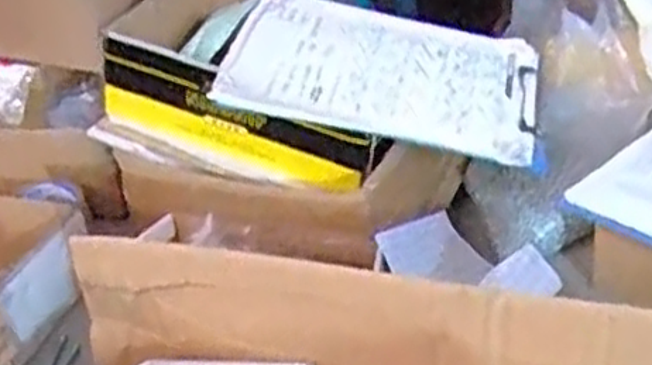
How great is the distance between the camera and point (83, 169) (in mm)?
1017

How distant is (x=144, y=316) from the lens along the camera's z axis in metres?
0.67

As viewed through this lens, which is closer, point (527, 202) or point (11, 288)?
point (11, 288)

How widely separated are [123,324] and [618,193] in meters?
0.43

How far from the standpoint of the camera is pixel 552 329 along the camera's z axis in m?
0.56

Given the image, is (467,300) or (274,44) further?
(274,44)

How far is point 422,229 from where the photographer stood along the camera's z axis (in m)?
0.88

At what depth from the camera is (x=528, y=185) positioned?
0.93m

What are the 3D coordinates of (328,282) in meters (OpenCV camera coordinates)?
(0.001, 0.067, 0.608)

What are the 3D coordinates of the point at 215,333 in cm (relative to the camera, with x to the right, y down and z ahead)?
(-8.1, 11.1, 66.0)

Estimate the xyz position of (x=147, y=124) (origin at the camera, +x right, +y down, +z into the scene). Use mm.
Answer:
(-189, -61, 959)

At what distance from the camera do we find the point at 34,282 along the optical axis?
858 mm

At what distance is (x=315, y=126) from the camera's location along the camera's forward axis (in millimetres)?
855

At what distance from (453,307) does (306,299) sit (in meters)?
0.11

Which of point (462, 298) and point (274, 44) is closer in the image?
point (462, 298)

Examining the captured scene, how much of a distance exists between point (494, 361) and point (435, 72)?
412 millimetres

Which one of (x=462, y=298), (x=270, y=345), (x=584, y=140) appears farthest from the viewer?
(x=584, y=140)

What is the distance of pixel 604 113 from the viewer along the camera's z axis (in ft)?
3.08

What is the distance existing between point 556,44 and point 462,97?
0.502 ft

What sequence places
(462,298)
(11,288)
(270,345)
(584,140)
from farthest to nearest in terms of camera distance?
(584,140) > (11,288) > (270,345) > (462,298)

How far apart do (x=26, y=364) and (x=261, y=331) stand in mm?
329

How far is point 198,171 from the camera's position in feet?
3.19

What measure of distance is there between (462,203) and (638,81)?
0.738 feet
